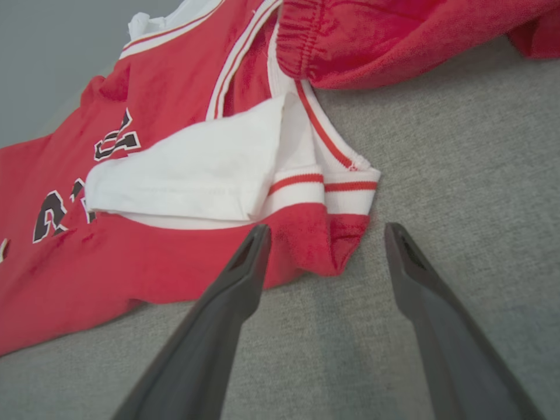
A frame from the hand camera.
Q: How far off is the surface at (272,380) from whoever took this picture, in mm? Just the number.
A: 118
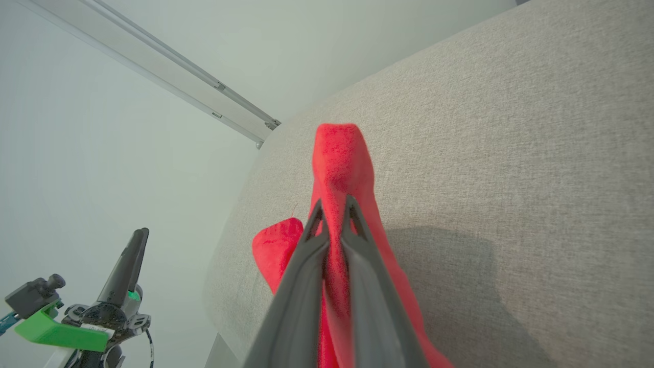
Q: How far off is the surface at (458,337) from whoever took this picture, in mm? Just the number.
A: 153
